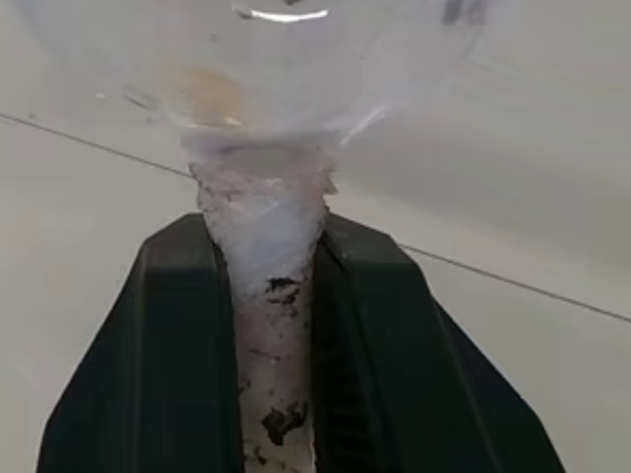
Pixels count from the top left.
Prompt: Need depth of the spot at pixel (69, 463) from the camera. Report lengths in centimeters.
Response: 6.2 cm

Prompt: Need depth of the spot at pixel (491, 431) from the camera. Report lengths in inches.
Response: 2.7 in

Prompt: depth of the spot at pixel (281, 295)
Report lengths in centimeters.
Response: 8.4 cm

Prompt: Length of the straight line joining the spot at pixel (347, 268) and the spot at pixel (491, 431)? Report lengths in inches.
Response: 0.7 in

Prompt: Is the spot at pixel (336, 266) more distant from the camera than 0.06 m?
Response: Yes

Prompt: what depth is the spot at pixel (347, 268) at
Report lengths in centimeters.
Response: 7.8 cm

